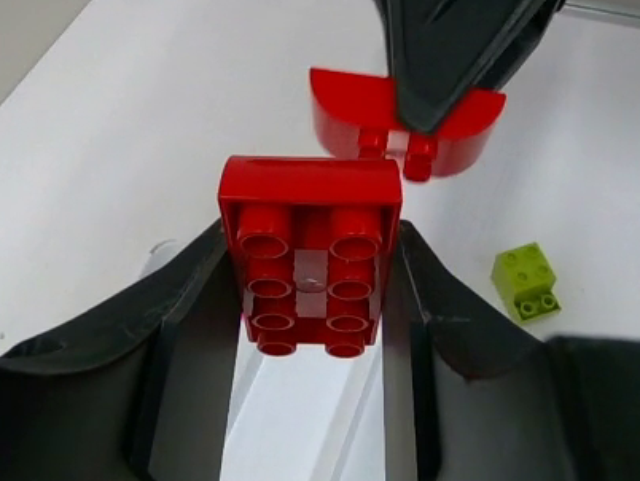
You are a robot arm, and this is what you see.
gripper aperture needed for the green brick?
Approximately 4.2 cm.
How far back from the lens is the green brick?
Approximately 43.8 cm.
